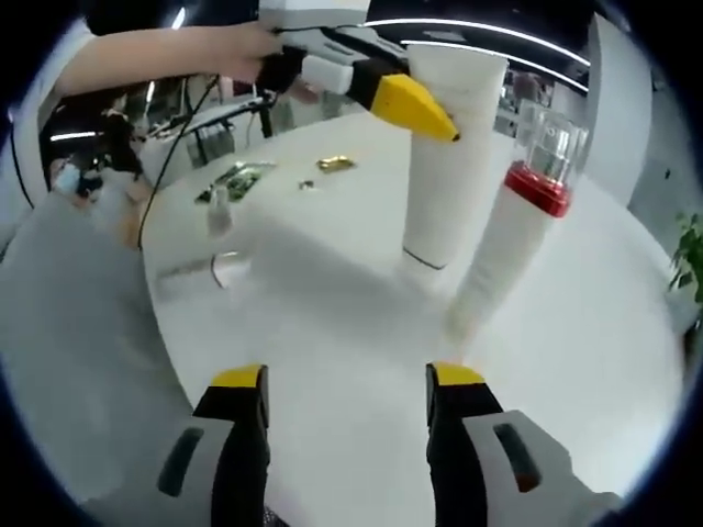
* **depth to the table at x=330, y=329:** 0.179 m
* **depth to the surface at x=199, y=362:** 0.156 m
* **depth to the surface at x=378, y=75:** 0.091 m
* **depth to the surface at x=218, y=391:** 0.074 m
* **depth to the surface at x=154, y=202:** 0.397 m
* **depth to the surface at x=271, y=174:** 0.398 m
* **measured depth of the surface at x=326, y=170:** 0.389 m
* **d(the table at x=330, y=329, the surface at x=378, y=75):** 0.177 m
